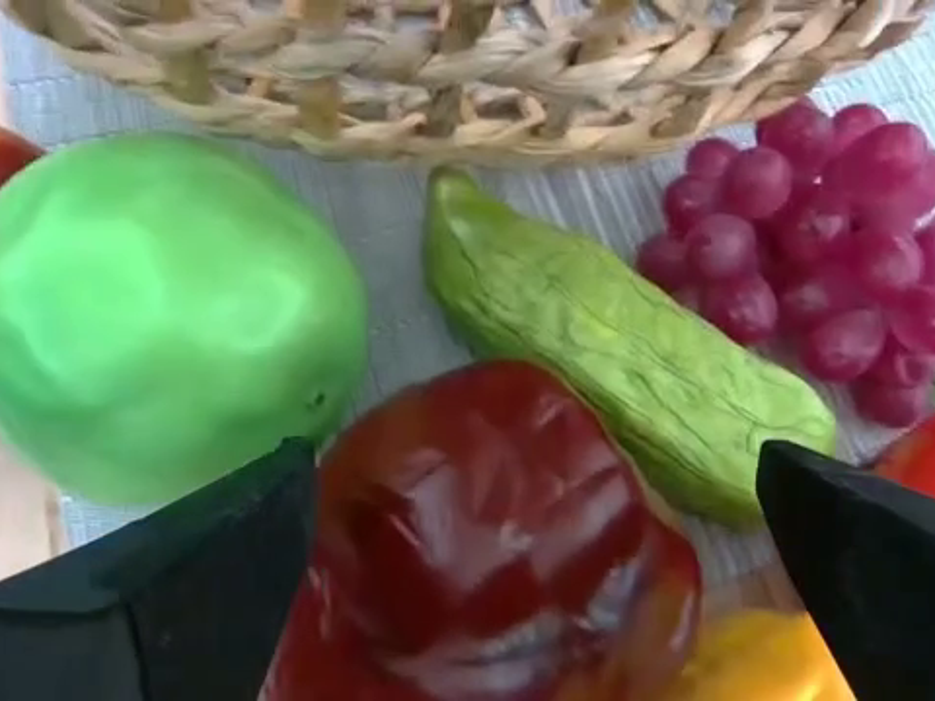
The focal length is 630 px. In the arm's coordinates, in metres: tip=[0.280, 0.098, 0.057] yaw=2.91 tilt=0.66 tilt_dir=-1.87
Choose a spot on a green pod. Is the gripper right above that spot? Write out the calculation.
Green pod: pixel (620, 341)
Spot straight below the gripper: (546, 464)
Error right in the image ≈ 0.024 m
Error up in the image ≈ 0.034 m
Image right, in the arm's axes = (cos(yaw), sin(yaw)) = (cos(2.91), sin(2.91)) = (-0.973, 0.230)
Image up, in the arm's axes = (-sin(yaw), cos(yaw)) = (-0.230, -0.973)
Move = error right * image right + error up * image up = 0.024 * (-0.973, 0.230) + 0.034 * (-0.230, -0.973) = (-0.031, -0.028) m
New position = tip + move = (0.280, 0.098) + (-0.031, -0.028) = (0.249, 0.070) m
Length of the move = sqrt((-0.031)^2 + (-0.028)^2) = 0.042 m
Lined up (within 0.02 m)? 0.042 >= 0.02, so no
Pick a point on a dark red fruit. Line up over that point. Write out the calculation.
Dark red fruit: pixel (484, 509)
Spot straight below the gripper: (546, 464)
Error right in the image ≈ -0.011 m
Error up in the image ≈ -0.008 m
Image right, in the arm's axes = (cos(yaw), sin(yaw)) = (cos(2.91), sin(2.91)) = (-0.973, 0.230)
Image up, in the arm's axes = (-sin(yaw), cos(yaw)) = (-0.230, -0.973)
Move = error right * image right + error up * image up = -0.011 * (-0.973, 0.230) + (-0.008) * (-0.230, -0.973) = (0.013, 0.005) m
New position = tip + move = (0.280, 0.098) + (0.013, 0.005) = (0.293, 0.103) m
Length of the move = sqrt(0.013^2 + 0.005^2) = 0.014 m
Lined up before moving (within 0.02 m)? 0.014 < 0.02, so yes
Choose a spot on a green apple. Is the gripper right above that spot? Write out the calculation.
Green apple: pixel (152, 310)
Spot straight below the gripper: (546, 464)
Error right in the image ≈ -0.069 m
Error up in the image ≈ 0.025 m
Image right, in the arm's axes = (cos(yaw), sin(yaw)) = (cos(2.91), sin(2.91)) = (-0.973, 0.230)
Image up, in the arm's axes = (-sin(yaw), cos(yaw)) = (-0.230, -0.973)
Move = error right * image right + error up * image up = -0.069 * (-0.973, 0.230) + 0.025 * (-0.230, -0.973) = (0.061, -0.040) m
New position = tip + move = (0.280, 0.098) + (0.061, -0.040) = (0.341, 0.058) m
Length of the move = sqrt(0.061^2 + (-0.040)^2) = 0.073 m
Lined up (within 0.02 m)? 0.073 >= 0.02, so no
